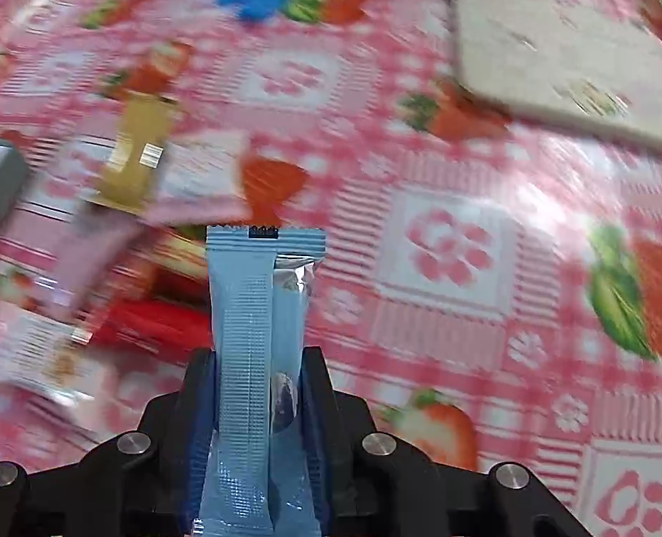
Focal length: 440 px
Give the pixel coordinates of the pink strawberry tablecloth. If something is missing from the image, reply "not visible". (502, 260)
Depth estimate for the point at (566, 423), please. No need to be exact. 18 cm.
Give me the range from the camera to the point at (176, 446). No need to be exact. 7 cm.
